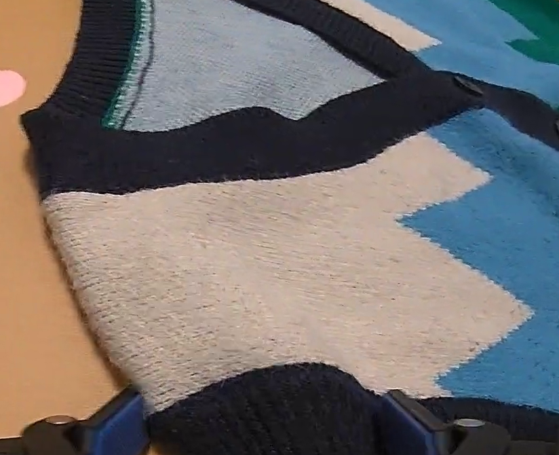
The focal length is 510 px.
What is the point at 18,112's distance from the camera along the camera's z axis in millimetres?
204

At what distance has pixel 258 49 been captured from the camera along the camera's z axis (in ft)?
0.870

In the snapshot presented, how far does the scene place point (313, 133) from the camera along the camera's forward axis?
24.0 cm

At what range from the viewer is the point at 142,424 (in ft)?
0.442

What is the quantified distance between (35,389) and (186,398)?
0.175ft

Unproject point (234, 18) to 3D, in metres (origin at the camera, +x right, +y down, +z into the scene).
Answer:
(-0.025, -0.121, 0.276)

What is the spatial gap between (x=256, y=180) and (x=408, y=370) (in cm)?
9.9

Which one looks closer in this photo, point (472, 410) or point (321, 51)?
point (472, 410)

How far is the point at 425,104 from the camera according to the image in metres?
0.277

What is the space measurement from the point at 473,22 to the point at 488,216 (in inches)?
8.39

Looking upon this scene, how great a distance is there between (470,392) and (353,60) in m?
0.196

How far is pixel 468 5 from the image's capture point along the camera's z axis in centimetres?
40.0

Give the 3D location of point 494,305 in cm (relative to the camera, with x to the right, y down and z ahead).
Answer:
(10.2, 3.5, 22.1)

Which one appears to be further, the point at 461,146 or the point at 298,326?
the point at 461,146

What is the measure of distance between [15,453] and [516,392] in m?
0.196

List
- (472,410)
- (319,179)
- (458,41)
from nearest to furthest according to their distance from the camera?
(472,410) → (319,179) → (458,41)

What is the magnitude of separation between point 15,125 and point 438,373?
209 millimetres

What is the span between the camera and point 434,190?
24.8 centimetres

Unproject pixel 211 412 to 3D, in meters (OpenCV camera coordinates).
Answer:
(-0.020, 0.055, 0.143)

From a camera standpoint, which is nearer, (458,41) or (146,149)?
(146,149)

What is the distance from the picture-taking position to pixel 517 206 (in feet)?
0.872

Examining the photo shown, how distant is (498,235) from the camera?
0.248 m

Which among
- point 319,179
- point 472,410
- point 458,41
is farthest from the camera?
point 458,41
